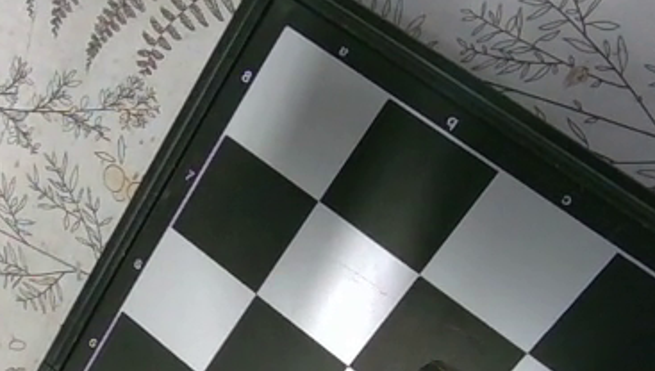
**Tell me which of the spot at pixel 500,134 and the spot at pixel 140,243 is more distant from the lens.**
spot at pixel 140,243

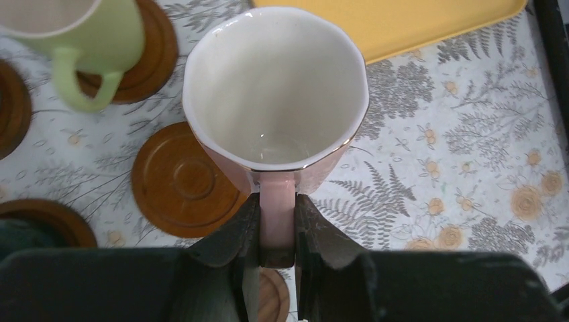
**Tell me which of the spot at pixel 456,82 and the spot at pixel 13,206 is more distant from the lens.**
spot at pixel 456,82

